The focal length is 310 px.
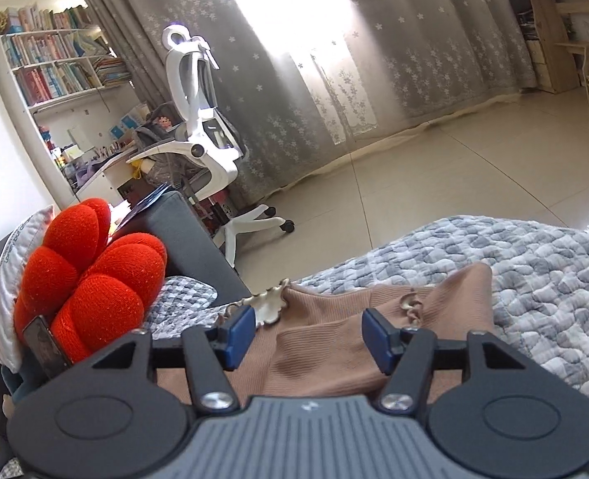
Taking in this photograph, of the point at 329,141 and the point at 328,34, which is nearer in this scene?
the point at 328,34

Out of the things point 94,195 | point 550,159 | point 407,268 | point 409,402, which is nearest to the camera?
point 409,402

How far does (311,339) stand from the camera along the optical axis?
0.242 m

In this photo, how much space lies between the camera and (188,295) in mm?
606

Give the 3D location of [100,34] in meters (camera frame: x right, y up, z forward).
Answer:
(-1.396, 1.440, 1.474)

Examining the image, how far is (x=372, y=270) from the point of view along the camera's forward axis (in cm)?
31.2

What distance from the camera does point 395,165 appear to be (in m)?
1.515

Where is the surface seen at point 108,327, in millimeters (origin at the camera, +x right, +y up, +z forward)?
(-291, -137, 402)

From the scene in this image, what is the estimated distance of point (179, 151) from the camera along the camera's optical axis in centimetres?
110.1

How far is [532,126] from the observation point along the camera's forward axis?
1.121 metres

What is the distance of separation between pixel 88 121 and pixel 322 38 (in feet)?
4.980

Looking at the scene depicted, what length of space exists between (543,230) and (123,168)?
1400mm

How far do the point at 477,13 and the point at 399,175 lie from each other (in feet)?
4.064

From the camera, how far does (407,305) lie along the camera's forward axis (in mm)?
211

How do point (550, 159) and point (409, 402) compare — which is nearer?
point (409, 402)

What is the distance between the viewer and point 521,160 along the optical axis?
38.39 inches

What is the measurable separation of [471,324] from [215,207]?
1.455m

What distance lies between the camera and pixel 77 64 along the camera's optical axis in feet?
4.230

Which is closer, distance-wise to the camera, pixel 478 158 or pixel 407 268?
pixel 407 268

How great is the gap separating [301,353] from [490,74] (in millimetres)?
2053

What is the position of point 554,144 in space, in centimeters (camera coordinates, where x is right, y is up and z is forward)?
(112.1, 41.5, 91.9)

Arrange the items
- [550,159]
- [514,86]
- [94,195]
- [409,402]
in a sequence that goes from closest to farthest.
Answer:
1. [409,402]
2. [550,159]
3. [94,195]
4. [514,86]

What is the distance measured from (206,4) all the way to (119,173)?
1.174 metres
